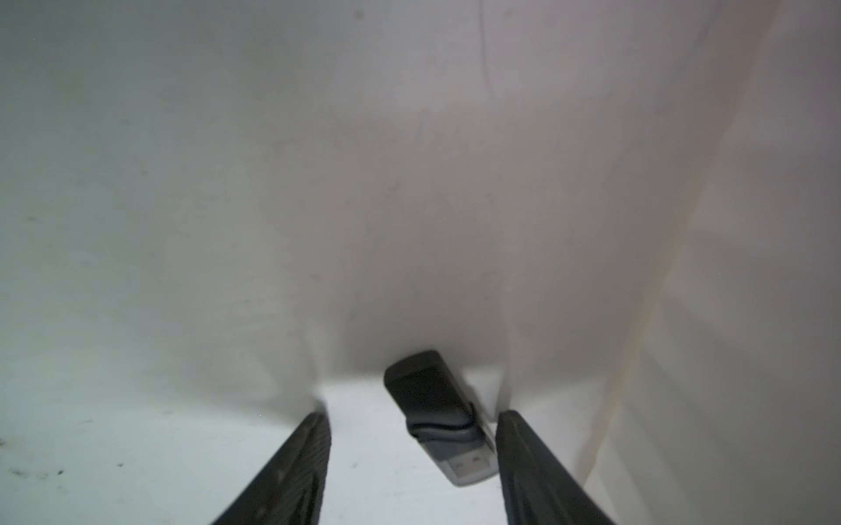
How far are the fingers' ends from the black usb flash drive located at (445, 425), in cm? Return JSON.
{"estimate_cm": 1.1}
